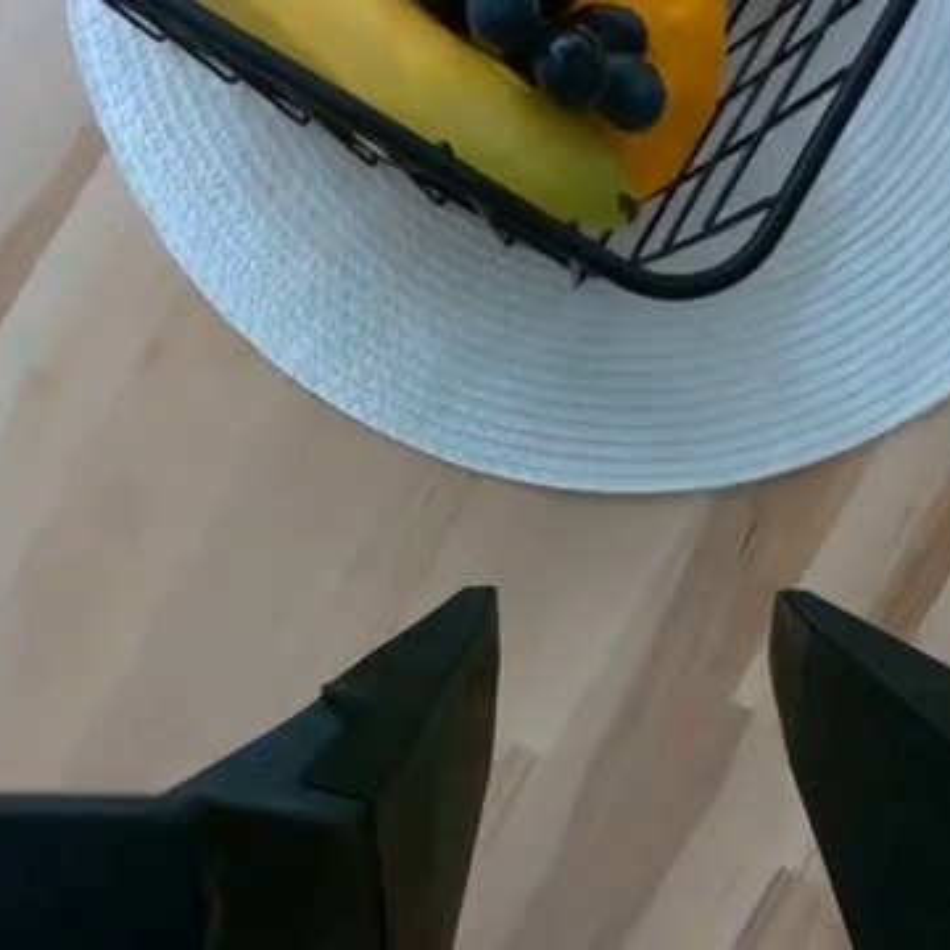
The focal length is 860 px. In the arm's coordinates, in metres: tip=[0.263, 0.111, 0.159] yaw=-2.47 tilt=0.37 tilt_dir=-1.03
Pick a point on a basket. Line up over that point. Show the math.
Basket: pixel (811, 48)
Going straight down, the gripper lands at: (579, 550)
Gap right in the image ~ 0.076 m
Gap up in the image ~ 0.163 m
Image right, in the arm's axes = (cos(yaw), sin(yaw)) = (cos(-2.47), sin(-2.47)) = (-0.783, -0.622)
Image up, in the arm's axes = (-sin(yaw), cos(yaw)) = (0.622, -0.783)
Move = gap right * image right + gap up * image up = 0.076 * (-0.783, -0.622) + 0.163 * (0.622, -0.783) = (0.042, -0.175) m
New position = tip + move = (0.263, 0.111) + (0.042, -0.175) = (0.305, -0.064) m
Distance to move = sqrt(0.042**2 + (-0.175)**2) = 0.180 m
Lined up before the move (within 0.02 m)? 0.180 >= 0.02, so no
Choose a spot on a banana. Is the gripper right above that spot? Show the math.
Banana: pixel (376, 48)
Going straight down, the gripper lands at: (579, 550)
Gap right in the image ~ -0.052 m
Gap up in the image ~ 0.124 m
Image right, in the arm's axes = (cos(yaw), sin(yaw)) = (cos(-2.47), sin(-2.47)) = (-0.783, -0.622)
Image up, in the arm's axes = (-sin(yaw), cos(yaw)) = (0.622, -0.783)
Move = gap right * image right + gap up * image up = -0.052 * (-0.783, -0.622) + 0.124 * (0.622, -0.783) = (0.118, -0.065) m
New position = tip + move = (0.263, 0.111) + (0.118, -0.065) = (0.381, 0.046) m
Distance to move = sqrt(0.118**2 + (-0.065)**2) = 0.135 m
Lined up (within 0.02 m)? 0.135 >= 0.02, so no
